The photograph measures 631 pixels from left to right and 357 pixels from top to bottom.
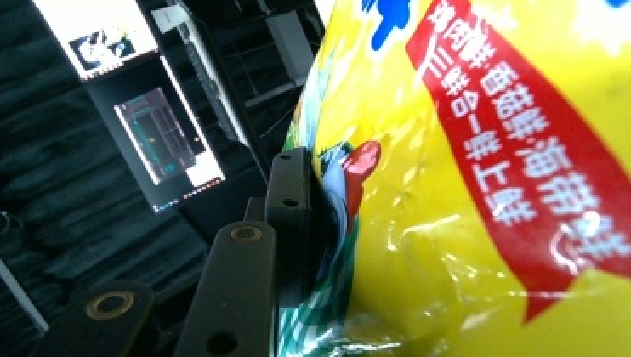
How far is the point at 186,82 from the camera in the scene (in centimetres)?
184.9

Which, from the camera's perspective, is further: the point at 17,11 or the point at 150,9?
the point at 17,11

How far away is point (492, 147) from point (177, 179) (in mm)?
1791

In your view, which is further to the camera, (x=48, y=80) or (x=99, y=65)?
(x=48, y=80)

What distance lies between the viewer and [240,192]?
1837 millimetres

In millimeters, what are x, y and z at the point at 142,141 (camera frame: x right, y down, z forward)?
(-791, -167, 1671)

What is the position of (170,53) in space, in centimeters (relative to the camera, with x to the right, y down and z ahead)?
(-71.5, -61.9, 181.5)

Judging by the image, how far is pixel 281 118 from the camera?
6.540 ft

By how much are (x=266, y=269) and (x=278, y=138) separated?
1.97 meters

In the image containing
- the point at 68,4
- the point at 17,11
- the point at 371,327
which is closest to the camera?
the point at 371,327

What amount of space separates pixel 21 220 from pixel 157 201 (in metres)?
0.98

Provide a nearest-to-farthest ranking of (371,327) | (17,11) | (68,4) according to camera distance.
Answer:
(371,327) < (68,4) < (17,11)

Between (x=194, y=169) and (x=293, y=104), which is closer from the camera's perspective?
(x=194, y=169)

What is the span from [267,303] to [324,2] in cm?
51.3

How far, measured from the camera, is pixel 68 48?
151.5cm

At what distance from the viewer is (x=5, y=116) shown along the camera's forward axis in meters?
1.95

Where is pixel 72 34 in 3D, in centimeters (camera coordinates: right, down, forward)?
(-100.2, -59.3, 150.0)

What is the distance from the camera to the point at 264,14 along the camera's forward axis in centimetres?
117.6

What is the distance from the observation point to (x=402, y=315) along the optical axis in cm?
6.5

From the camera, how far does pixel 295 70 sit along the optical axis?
1.74 meters

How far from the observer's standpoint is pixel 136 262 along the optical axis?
7.352 feet

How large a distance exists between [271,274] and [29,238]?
8.515 feet

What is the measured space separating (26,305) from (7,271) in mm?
226
